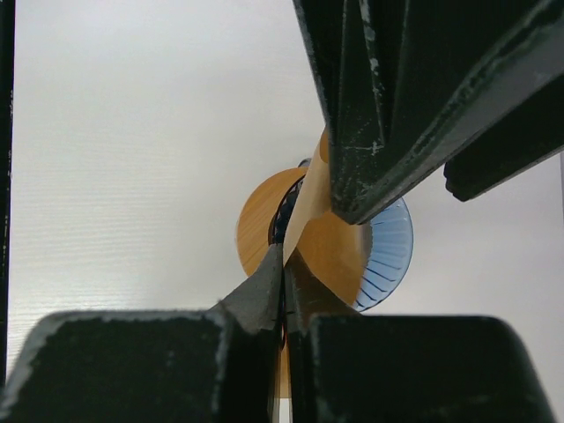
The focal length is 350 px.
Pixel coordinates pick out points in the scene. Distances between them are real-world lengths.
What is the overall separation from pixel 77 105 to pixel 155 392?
15.71 inches

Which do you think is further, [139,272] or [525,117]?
[139,272]

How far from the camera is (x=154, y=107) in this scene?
1.203 feet

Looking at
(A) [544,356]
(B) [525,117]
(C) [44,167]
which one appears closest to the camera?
(B) [525,117]

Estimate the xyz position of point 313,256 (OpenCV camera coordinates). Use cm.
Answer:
(1.3, 2.0, 16.2)

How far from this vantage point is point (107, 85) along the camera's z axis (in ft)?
1.170

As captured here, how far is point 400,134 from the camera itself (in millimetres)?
74

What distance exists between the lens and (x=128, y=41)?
0.364m

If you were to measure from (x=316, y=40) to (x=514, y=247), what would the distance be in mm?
499

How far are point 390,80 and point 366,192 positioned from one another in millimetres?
30

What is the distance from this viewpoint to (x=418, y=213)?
0.434 metres

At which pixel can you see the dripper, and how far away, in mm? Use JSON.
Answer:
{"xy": [392, 256], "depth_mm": 229}

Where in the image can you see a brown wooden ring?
(260,220)

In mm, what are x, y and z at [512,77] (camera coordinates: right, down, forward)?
(34, -21, 51)

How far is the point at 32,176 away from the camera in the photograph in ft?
1.100

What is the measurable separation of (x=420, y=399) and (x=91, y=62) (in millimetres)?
427

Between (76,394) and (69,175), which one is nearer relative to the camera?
(76,394)

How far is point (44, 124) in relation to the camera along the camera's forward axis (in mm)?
341

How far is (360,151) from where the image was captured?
0.292 ft
